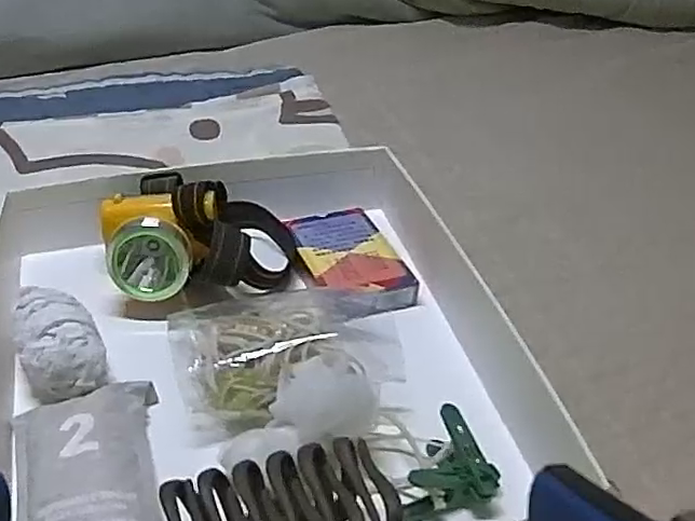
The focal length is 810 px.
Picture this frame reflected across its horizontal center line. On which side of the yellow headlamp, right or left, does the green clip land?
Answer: right
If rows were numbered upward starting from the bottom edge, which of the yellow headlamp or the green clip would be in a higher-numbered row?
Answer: the yellow headlamp
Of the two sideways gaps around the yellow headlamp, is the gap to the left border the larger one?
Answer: no
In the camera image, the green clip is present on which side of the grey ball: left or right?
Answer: right
